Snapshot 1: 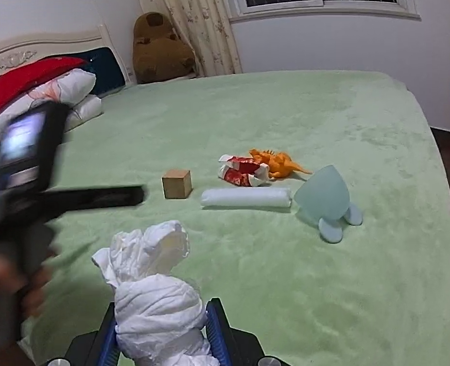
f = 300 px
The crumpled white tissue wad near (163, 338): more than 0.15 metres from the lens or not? no
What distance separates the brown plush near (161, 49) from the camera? From the look of it, the brown plush near (161, 49) is 2.34 metres from the camera.
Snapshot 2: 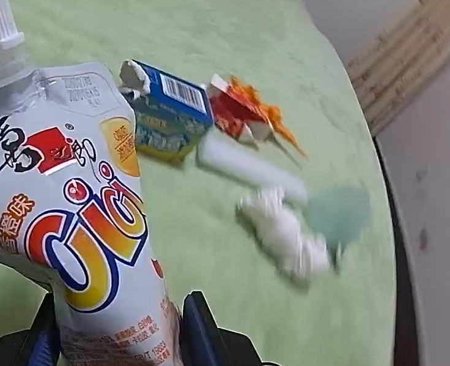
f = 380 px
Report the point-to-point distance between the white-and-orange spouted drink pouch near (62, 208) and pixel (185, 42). The direct distance between the white-and-orange spouted drink pouch near (62, 208) and pixel (185, 42) works out to 0.44 metres.
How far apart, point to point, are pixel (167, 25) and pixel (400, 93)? Measured point to point, pixel (167, 25) and pixel (400, 93) are 2.10 metres apart.
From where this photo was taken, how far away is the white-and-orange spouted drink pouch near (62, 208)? The z-distance from the camera to the white-and-orange spouted drink pouch near (62, 208) is 0.08 metres.
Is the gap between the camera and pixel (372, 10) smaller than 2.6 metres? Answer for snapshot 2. yes
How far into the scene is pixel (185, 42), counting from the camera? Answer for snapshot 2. Seen from the camera, pixel (185, 42) lies at a depth of 0.48 metres.
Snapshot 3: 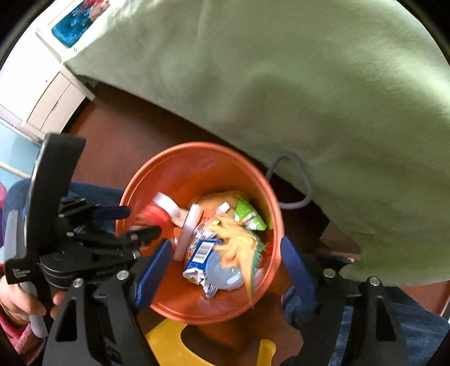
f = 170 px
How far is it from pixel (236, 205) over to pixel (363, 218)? In the real scene, pixel (236, 205) and pixel (363, 218) are separated by 0.21 metres, point to point.
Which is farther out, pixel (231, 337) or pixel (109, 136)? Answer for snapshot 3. Between pixel (231, 337) and pixel (109, 136), the greater distance from the camera belongs to pixel (109, 136).
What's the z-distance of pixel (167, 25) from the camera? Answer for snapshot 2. The distance from the camera to pixel (167, 25) is 0.49 metres.
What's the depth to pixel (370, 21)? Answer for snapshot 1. From the look of it, pixel (370, 21) is 1.77 metres from the camera.
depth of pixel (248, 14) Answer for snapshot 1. The distance from the camera to pixel (248, 14) is 2.22 metres.
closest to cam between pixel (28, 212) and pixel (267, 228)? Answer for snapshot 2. Of pixel (267, 228) and pixel (28, 212), the one nearer the lens is pixel (28, 212).
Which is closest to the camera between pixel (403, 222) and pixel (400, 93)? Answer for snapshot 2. Looking at pixel (403, 222) and pixel (400, 93), the camera sits closer to pixel (403, 222).
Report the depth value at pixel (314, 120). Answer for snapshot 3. Relative to the camera, pixel (314, 120) sits at a depth of 0.09 metres.
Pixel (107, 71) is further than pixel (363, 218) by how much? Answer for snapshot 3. Behind pixel (363, 218), at a greater camera distance, sits pixel (107, 71), by 0.15 metres.
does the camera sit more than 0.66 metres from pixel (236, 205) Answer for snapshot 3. no
